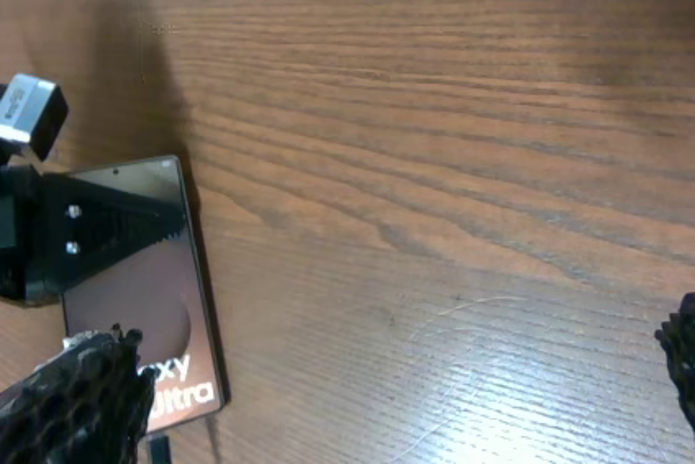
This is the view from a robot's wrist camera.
How far do I shift left or right to line up with the phone?
Answer: Should be 5.8 in left.
tcp to the phone along the approach axis, how far
Answer: 7.4 in.
